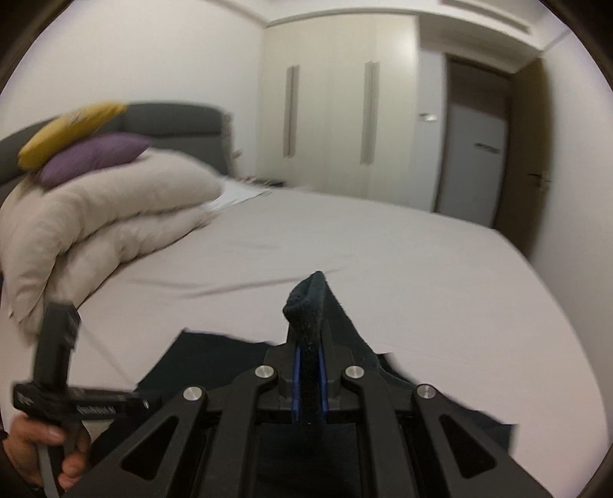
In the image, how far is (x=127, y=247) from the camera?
0.509 metres

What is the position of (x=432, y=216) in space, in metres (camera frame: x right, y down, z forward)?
(0.661, -0.245, 1.091)

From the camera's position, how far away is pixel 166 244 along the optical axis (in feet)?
2.144

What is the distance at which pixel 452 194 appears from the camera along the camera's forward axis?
2361 mm

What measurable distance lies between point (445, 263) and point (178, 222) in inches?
33.47

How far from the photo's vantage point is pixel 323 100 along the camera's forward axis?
69.82 inches

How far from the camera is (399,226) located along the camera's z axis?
0.894m

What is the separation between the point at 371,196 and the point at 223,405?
2.187 m

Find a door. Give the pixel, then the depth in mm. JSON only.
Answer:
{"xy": [474, 153], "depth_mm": 2113}

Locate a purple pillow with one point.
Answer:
[92, 157]

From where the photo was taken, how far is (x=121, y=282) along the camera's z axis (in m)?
0.467

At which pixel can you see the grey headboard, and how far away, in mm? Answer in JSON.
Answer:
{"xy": [179, 126], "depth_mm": 1188}

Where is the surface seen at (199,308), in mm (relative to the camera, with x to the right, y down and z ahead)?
(-205, 86, 416)

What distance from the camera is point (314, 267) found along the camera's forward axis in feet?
1.874

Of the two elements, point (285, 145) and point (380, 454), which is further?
point (285, 145)

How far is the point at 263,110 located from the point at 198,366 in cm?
245.6

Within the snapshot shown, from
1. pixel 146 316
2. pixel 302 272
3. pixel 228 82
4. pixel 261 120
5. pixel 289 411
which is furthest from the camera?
pixel 261 120

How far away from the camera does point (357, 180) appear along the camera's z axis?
203.0 centimetres

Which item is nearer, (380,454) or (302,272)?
(380,454)

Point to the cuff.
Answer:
(306, 302)

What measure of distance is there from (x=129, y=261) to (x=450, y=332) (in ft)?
2.713

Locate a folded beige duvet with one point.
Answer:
[95,226]

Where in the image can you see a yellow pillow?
(65, 130)
